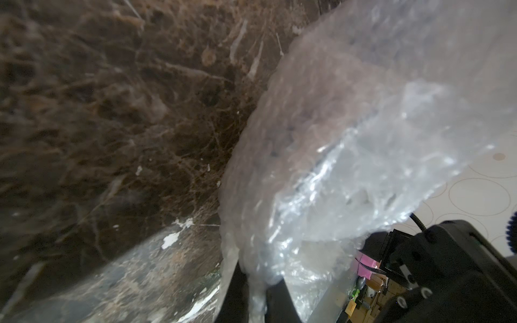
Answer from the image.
In the left-right direction, how far is the bubble wrap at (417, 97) from the fingers? Give it in metres. Round it. Answer in JSON. Positive means right. -> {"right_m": 0.04}
Q: Based on the wrist camera image, which vertical direction must the end effector shift to point directly at the bubble wrap? Answer in JSON. -> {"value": "up"}
